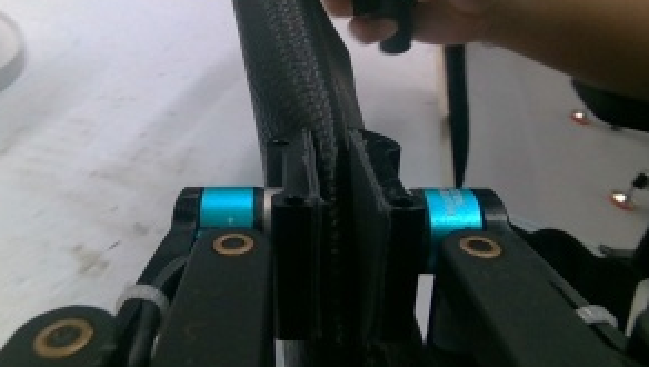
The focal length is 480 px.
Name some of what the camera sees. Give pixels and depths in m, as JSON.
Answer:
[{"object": "textured black cover", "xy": [294, 56], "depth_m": 0.142}]

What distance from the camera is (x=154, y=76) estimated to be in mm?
366

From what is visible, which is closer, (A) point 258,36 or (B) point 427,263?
(B) point 427,263

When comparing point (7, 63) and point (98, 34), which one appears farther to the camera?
point (98, 34)

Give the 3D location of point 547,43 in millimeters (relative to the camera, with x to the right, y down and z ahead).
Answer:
(161, -102, 358)

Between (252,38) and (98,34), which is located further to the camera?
(98,34)

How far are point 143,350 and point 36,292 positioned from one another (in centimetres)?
17.9

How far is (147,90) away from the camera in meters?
0.350

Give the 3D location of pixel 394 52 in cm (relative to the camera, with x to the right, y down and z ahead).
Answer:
(5.0, -9.5, 34.8)

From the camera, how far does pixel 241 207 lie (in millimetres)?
87

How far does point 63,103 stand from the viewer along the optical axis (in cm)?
31.3

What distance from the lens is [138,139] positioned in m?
0.303

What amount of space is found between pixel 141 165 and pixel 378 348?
9.08 inches

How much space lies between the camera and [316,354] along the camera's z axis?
0.309ft

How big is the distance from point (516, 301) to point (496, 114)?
207.1cm

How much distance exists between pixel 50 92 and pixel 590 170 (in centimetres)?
187.1

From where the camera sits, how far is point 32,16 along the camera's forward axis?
394 mm

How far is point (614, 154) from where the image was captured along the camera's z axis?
194.1cm
